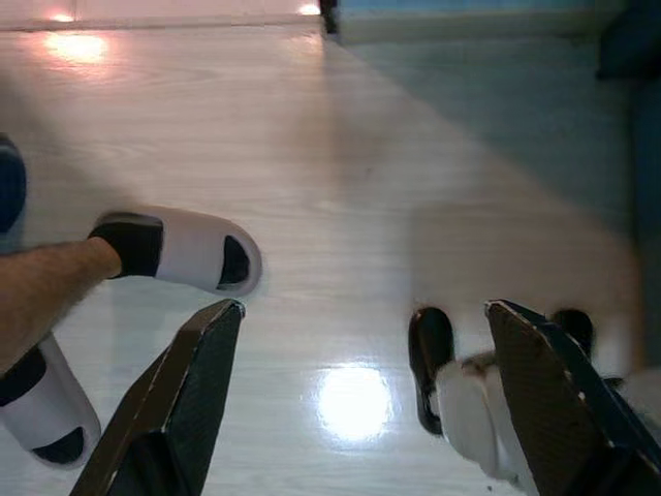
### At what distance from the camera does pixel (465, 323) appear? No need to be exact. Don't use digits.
Sixty-three centimetres.

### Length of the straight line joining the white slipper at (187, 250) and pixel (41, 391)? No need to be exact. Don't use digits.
Thirty-one centimetres.

